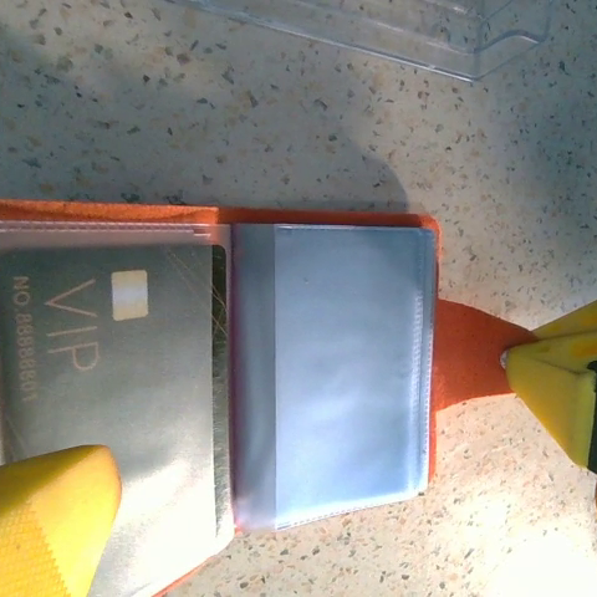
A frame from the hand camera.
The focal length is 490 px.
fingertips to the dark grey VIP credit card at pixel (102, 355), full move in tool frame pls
Left 0.057 meters, up 0.012 meters, forward 0.022 meters.

